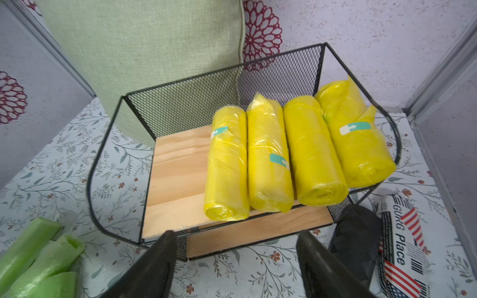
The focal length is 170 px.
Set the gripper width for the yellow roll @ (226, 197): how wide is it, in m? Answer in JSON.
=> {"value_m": 0.045}
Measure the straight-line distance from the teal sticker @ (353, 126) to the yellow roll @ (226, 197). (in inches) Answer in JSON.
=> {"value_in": 6.1}
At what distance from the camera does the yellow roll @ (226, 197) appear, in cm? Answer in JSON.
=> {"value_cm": 16.5}
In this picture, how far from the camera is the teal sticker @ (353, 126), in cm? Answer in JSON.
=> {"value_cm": 18.4}
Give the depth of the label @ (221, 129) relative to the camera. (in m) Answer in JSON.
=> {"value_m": 0.214}
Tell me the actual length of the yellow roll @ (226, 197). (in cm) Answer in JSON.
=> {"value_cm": 13.9}
